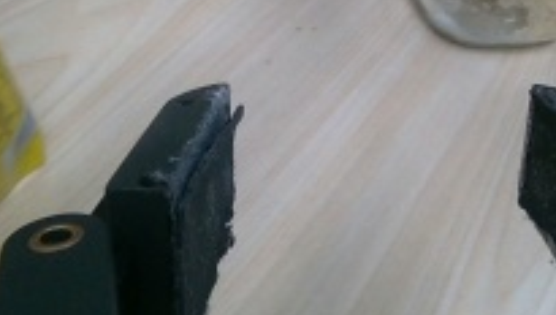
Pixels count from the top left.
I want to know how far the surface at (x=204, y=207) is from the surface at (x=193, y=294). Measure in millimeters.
about 12 millimeters
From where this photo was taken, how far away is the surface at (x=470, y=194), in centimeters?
about 20.0 centimeters
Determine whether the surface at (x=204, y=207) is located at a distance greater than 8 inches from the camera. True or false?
false
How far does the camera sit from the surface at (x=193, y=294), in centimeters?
about 8.0 centimeters
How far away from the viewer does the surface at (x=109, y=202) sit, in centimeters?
about 7.2 centimeters
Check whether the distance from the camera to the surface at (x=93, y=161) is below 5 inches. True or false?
false
